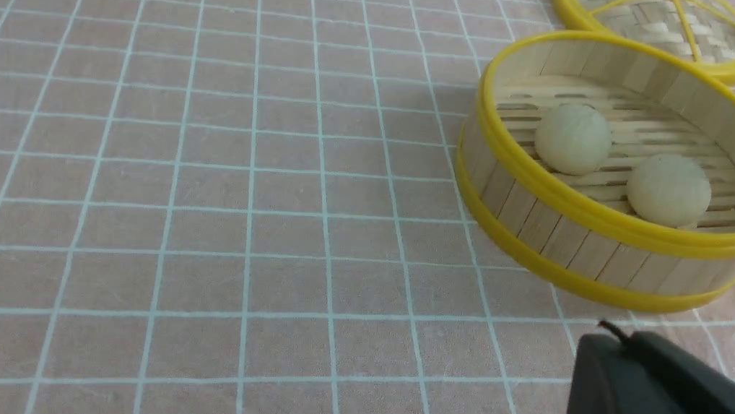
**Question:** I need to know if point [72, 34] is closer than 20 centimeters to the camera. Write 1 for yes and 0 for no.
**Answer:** 0

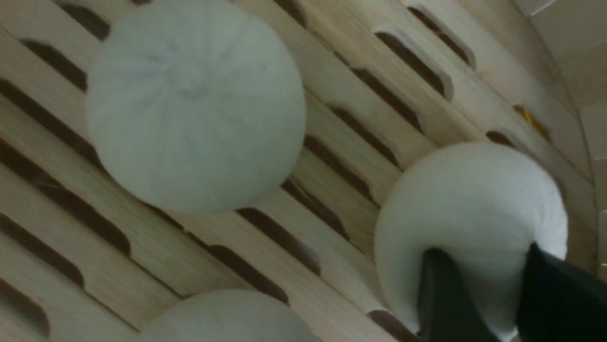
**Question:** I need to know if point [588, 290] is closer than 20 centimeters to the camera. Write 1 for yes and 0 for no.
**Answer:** 1

